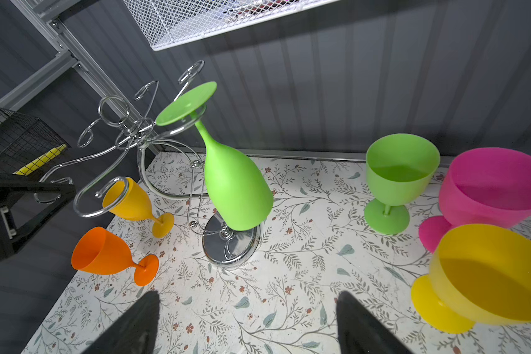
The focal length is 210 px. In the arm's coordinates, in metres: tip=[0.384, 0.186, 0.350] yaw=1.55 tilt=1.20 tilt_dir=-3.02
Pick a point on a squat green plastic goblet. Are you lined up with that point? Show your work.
Squat green plastic goblet: pixel (403, 156)
Spot straight below the gripper: (316, 352)
Gap right in the image ≈ 0.190 m
Gap up in the image ≈ 0.215 m
Image right, in the arm's axes = (cos(yaw), sin(yaw)) = (cos(1.55), sin(1.55)) = (0.021, 1.000)
Image up, in the arm's axes = (-sin(yaw), cos(yaw)) = (-1.000, 0.021)
Move = gap right × image right + gap up × image up = 0.190 × (0.021, 1.000) + 0.215 × (-1.000, 0.021) = (-0.211, 0.195) m
Target = tip + move = (0.384, 0.186) + (-0.211, 0.195) = (0.173, 0.381) m
Length of the move = √((-0.211)² + 0.195²) = 0.287 m
Lined up (within 0.02 m)? 0.287 ≥ 0.02, so no
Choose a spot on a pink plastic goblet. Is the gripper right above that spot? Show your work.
Pink plastic goblet: pixel (481, 183)
Spot straight below the gripper: (316, 352)
Gap right in the image ≈ 0.258 m
Gap up in the image ≈ 0.154 m
Image right, in the arm's axes = (cos(yaw), sin(yaw)) = (cos(1.55), sin(1.55)) = (0.021, 1.000)
Image up, in the arm's axes = (-sin(yaw), cos(yaw)) = (-1.000, 0.021)
Move = gap right × image right + gap up × image up = 0.258 × (0.021, 1.000) + 0.154 × (-1.000, 0.021) = (-0.149, 0.261) m
Target = tip + move = (0.384, 0.186) + (-0.149, 0.261) = (0.235, 0.447) m
Length of the move = √((-0.149)² + 0.261²) = 0.301 m
Lined up (within 0.02 m)? 0.301 ≥ 0.02, so no
